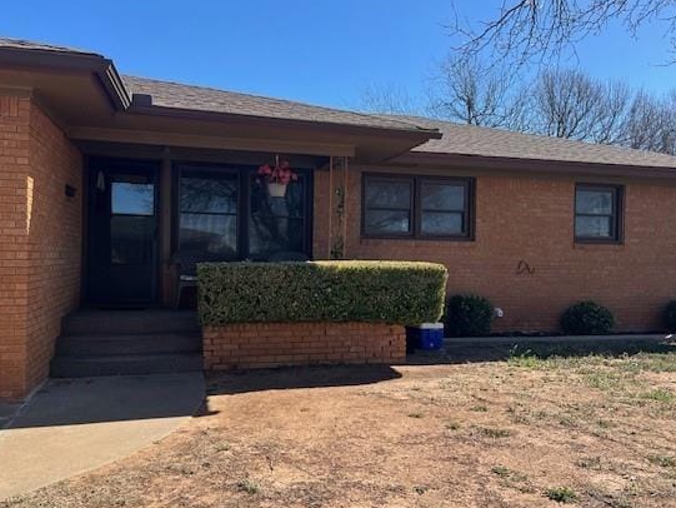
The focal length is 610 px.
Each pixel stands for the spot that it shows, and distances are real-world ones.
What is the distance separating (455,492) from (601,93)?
3158 cm

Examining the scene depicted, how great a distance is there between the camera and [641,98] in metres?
30.9

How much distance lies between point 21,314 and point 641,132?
31.6 m

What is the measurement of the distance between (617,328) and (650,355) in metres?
2.49

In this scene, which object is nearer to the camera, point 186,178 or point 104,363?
point 104,363

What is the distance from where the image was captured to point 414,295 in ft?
25.4

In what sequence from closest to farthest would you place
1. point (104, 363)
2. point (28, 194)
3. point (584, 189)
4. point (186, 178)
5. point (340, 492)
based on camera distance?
point (340, 492)
point (28, 194)
point (104, 363)
point (186, 178)
point (584, 189)

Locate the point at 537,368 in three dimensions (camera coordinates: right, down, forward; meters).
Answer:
(2.55, 1.46, 7.73)

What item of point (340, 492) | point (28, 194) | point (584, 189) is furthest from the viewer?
point (584, 189)

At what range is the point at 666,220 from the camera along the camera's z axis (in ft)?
37.5

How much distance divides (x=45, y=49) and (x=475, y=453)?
4.81 metres

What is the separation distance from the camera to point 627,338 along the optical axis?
10128mm

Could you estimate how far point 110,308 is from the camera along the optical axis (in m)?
8.73

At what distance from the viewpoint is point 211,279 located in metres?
7.07

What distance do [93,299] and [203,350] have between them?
261cm

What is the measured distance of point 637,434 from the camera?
4.96 metres

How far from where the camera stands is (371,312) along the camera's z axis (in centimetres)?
762

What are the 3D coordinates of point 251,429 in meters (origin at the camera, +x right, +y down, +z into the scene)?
(-0.70, 1.43, 4.98)

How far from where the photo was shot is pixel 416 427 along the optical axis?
16.7 feet

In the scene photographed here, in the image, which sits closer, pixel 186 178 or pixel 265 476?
pixel 265 476

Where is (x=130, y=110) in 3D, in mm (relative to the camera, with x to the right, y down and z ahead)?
(-2340, -1615, 6960)

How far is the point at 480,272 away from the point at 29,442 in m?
7.66

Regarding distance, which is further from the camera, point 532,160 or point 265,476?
point 532,160
